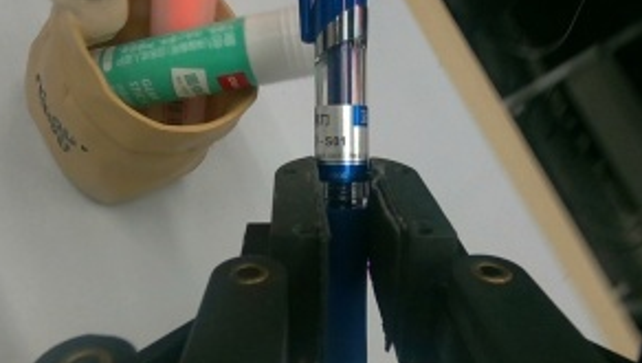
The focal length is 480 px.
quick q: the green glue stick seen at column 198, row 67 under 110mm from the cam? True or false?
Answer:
false
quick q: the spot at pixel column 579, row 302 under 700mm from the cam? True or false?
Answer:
true
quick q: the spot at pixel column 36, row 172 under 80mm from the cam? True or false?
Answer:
false
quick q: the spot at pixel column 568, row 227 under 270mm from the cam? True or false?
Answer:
false
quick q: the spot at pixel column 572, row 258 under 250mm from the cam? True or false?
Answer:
false
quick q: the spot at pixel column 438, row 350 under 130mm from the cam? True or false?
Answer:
true
